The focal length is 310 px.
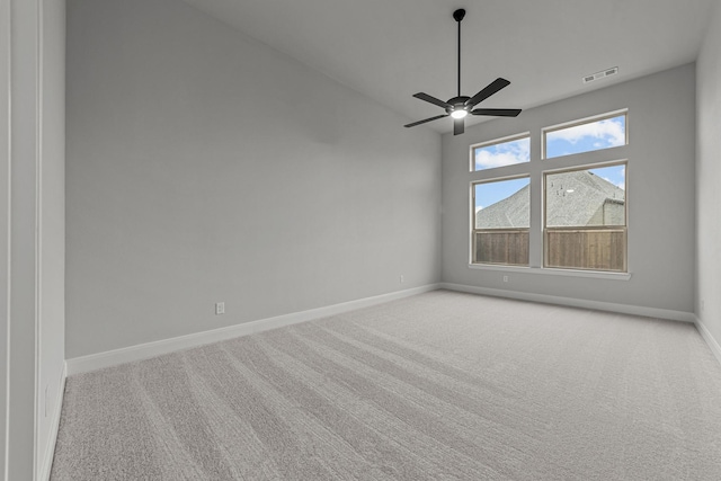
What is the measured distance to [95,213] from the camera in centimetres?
255

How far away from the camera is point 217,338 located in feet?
10.6

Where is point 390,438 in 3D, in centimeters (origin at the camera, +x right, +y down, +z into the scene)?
(16, 106, 167)

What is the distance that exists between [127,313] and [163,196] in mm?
1082

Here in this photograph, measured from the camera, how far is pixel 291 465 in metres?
1.47

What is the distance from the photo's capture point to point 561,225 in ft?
16.5

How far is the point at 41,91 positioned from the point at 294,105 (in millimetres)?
2991

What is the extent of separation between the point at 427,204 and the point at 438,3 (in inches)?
139

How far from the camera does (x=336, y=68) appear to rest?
4156 millimetres

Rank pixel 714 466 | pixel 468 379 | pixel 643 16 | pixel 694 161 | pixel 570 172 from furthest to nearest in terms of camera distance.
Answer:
pixel 570 172, pixel 694 161, pixel 643 16, pixel 468 379, pixel 714 466

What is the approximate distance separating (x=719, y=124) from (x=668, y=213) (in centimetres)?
167

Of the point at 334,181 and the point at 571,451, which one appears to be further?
the point at 334,181

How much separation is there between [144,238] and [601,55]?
17.6 feet

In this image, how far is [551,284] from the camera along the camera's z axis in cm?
505

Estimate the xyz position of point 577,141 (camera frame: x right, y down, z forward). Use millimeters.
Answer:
(3362, -1537, 4824)

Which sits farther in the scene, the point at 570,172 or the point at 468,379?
the point at 570,172

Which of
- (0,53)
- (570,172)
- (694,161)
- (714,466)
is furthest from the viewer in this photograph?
(570,172)

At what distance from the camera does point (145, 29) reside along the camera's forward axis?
2830 mm

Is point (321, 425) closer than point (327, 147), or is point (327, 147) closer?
point (321, 425)

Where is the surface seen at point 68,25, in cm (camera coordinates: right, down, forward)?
(-230, -169, 245)

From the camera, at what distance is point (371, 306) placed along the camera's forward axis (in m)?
4.79

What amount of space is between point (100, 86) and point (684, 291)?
6719 mm

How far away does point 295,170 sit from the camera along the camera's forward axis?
155 inches
